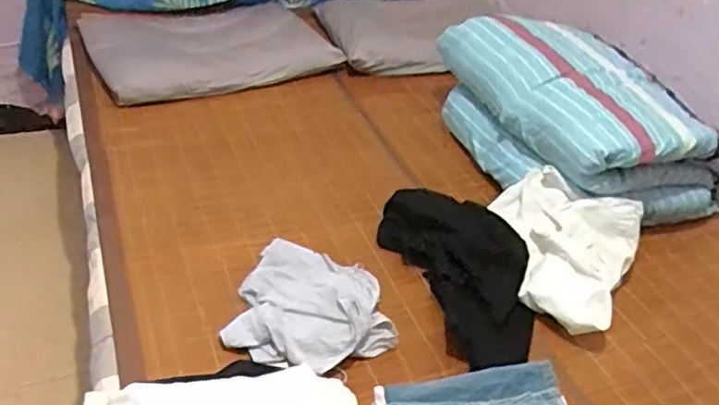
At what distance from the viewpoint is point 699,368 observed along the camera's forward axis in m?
1.26

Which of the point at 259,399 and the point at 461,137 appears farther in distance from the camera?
the point at 461,137

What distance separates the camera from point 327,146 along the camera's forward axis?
1724 mm

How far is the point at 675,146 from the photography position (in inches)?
53.47

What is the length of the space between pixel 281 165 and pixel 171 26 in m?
0.65

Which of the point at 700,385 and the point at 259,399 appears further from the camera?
the point at 700,385

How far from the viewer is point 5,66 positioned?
6.849ft

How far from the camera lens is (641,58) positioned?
1.86 meters

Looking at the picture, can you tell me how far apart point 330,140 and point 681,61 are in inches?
38.39

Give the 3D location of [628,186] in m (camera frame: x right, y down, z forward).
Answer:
(0.583, -0.035, 1.393)

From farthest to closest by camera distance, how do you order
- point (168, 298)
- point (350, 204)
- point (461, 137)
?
point (461, 137) → point (350, 204) → point (168, 298)

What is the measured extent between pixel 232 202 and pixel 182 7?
0.86m

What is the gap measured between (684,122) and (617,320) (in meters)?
0.47

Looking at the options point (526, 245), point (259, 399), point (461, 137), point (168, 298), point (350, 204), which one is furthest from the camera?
point (461, 137)

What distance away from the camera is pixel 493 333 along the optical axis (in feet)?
4.03

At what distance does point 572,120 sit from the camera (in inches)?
54.87

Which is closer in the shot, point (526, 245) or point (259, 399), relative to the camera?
point (259, 399)

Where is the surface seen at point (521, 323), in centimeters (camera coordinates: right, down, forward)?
(31.4, 23.4, 124.0)

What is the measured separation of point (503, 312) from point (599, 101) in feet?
1.69

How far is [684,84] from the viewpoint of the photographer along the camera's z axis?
1.73 metres

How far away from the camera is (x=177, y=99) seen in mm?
1730

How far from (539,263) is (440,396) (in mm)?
531

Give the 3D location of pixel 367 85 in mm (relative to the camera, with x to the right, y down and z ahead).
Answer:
(23, -359, 1933)
